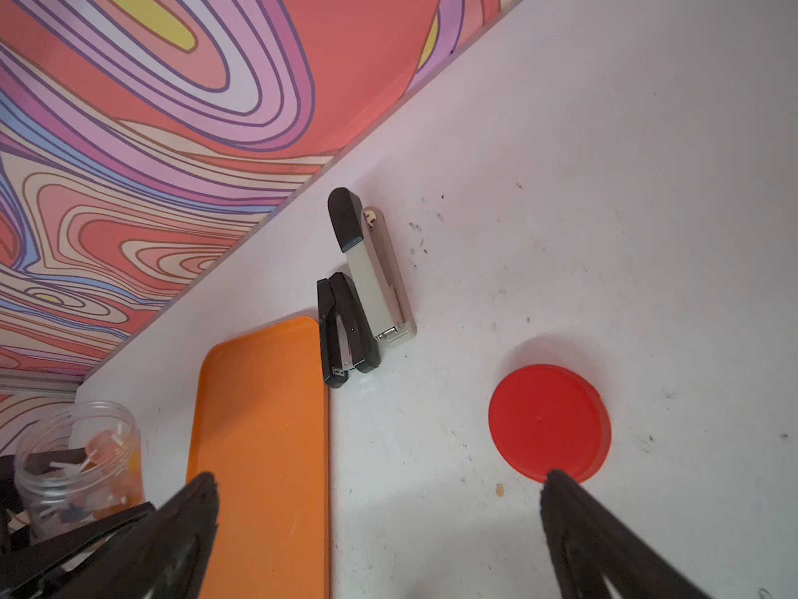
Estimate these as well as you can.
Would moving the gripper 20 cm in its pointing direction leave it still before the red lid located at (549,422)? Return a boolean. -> false
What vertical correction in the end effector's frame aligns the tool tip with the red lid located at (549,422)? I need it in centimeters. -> down by 7.3 cm
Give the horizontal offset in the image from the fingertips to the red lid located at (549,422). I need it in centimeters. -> right by 10.5 cm
